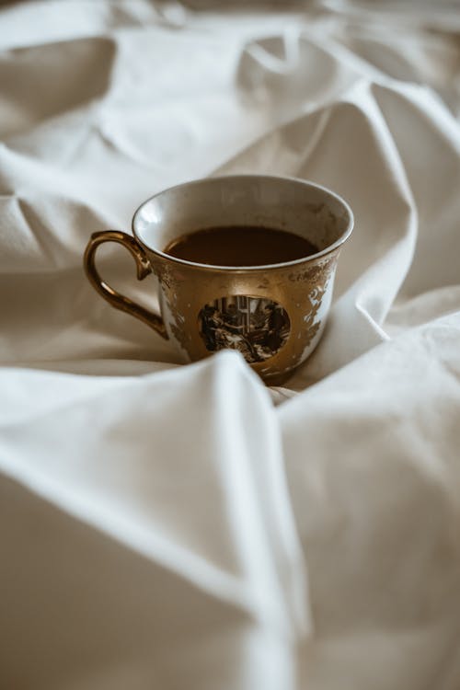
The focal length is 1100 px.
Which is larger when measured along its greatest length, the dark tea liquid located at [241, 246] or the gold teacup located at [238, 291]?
the gold teacup
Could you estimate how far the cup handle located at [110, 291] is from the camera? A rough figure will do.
approx. 426 mm
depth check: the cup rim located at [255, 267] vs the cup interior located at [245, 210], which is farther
the cup interior
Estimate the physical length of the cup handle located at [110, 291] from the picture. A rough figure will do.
approx. 49 mm
